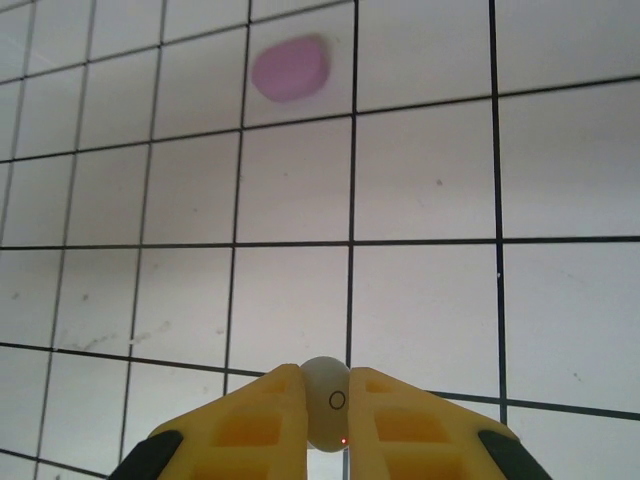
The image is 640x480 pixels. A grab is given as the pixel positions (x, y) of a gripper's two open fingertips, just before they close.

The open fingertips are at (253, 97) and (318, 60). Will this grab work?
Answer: No

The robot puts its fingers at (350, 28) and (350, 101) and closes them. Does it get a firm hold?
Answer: No

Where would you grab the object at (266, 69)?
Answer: [[291, 123], [303, 30]]

